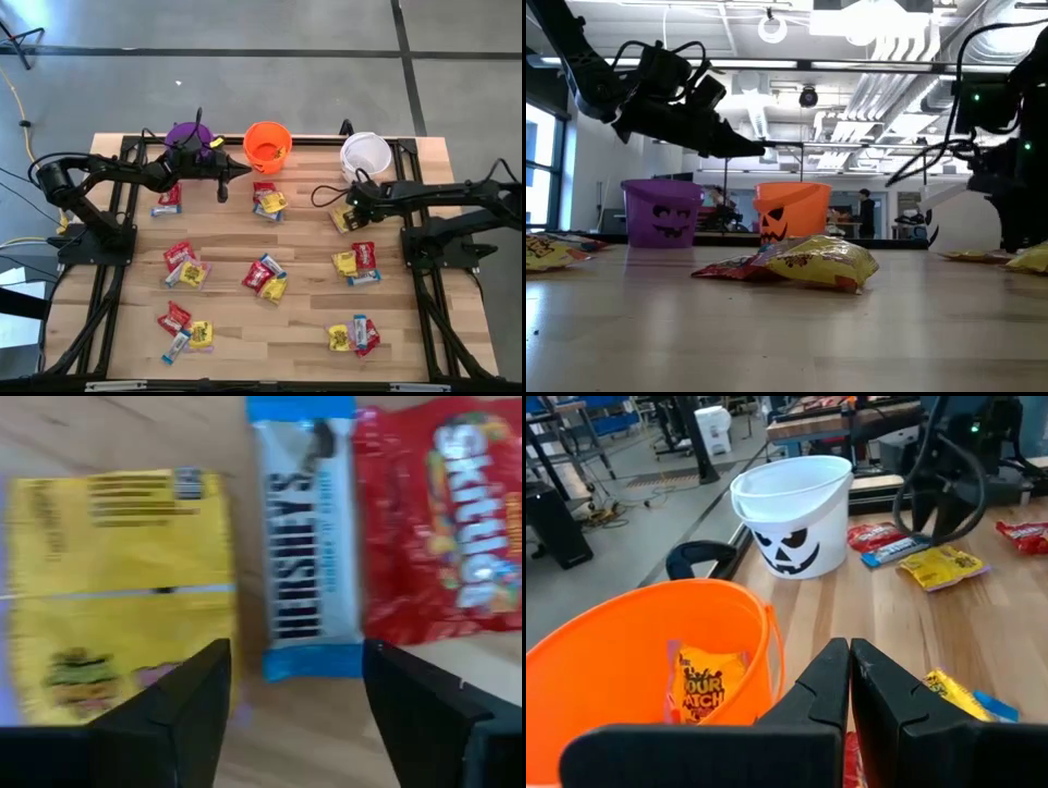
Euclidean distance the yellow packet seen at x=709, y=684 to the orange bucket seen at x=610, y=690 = 67 mm
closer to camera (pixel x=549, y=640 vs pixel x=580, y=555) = pixel x=549, y=640
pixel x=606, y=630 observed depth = 248 mm
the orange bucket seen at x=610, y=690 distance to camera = 252 mm
